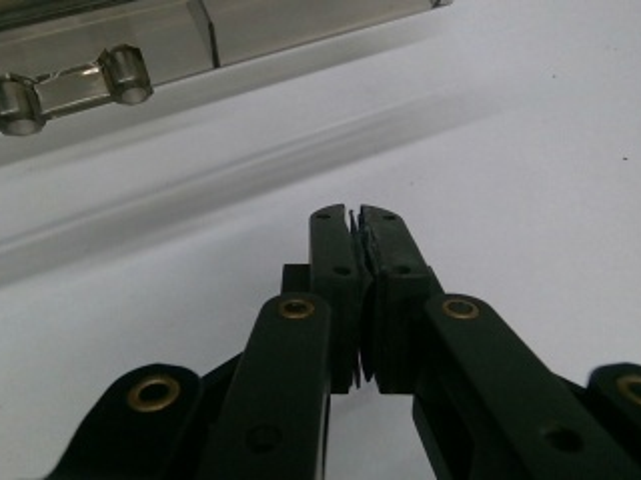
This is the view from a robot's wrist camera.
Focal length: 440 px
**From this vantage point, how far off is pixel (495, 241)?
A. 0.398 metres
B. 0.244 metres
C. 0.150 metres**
C. 0.150 metres

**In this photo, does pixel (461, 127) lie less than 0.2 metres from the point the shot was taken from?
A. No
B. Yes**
B. Yes

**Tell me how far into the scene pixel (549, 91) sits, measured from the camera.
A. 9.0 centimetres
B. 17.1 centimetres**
B. 17.1 centimetres

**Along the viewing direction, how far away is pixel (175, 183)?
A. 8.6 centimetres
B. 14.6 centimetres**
B. 14.6 centimetres

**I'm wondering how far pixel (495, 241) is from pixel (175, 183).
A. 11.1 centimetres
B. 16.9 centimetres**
A. 11.1 centimetres

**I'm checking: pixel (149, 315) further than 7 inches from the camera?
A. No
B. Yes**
A. No

